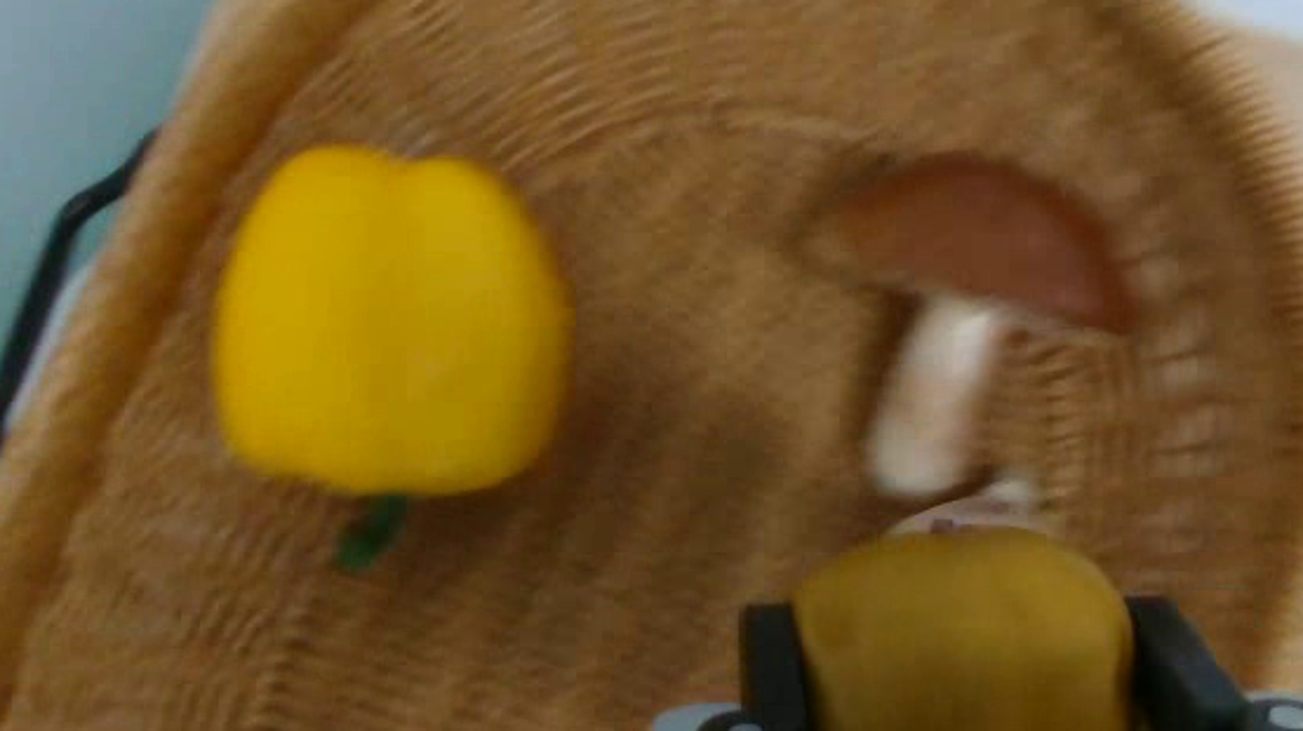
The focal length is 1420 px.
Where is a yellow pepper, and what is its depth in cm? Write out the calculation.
Location: (393, 302)
Opposite edges: (217, 305), (568, 344)
Span in pixels = sqrt((568 - 217)^2 + (344 - 305)^2) = 353 px
Real span ≈ 7.9 cm
Depth = focal length * real span / span in pixels = 1420 * 7.9 / 353 = 31.8 cm
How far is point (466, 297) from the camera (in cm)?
31.7
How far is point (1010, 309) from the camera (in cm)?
30.9
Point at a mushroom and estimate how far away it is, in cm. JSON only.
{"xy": [1000, 255], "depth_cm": 30.7}
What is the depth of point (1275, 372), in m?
0.31
